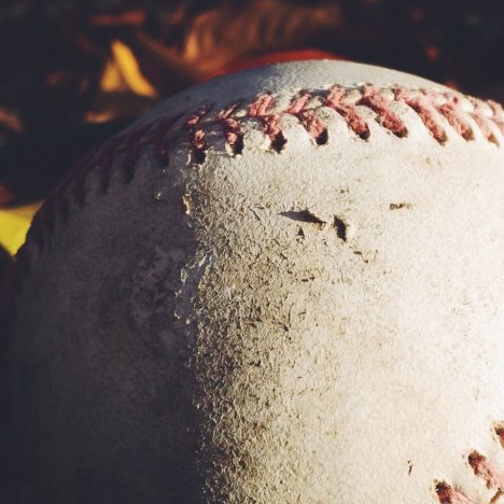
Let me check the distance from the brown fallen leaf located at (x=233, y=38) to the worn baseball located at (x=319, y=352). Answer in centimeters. It's about 10.7 centimeters.
